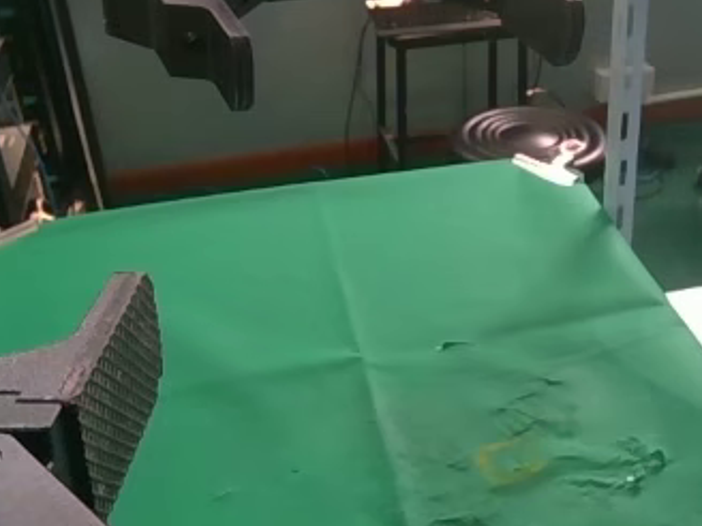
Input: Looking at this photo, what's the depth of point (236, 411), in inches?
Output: 25.9
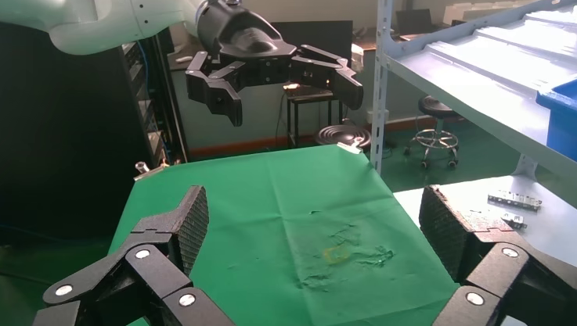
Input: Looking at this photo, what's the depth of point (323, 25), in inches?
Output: 99.5
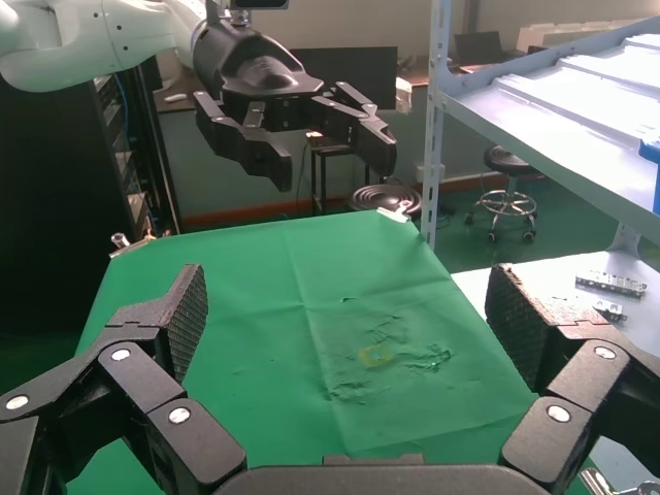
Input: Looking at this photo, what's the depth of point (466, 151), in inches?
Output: 115.8
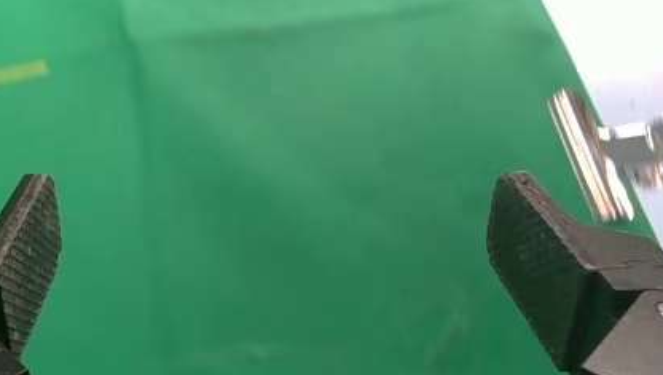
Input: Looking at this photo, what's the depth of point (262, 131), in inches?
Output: 14.2
